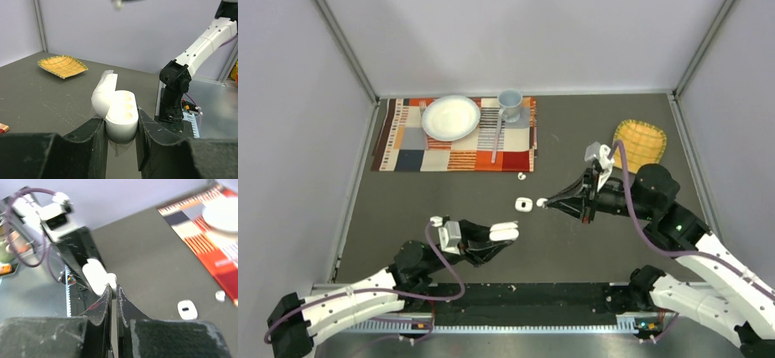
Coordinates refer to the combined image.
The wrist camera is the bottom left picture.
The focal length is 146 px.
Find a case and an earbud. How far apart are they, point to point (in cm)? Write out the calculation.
Case: pixel (93, 277), depth ≈ 26.3 cm
Earbud: pixel (112, 278), depth ≈ 25.7 cm
Offset in the image plane ≈ 3.3 cm
Depth offset = 26.3 - 25.7 = 0.6 cm
Total distance = √(offset in the image plane² + depth offset²) = √(3.3² + 0.6²) = 3.4 cm
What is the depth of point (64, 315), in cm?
50.7
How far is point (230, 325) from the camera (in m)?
0.37
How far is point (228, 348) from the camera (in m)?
0.34
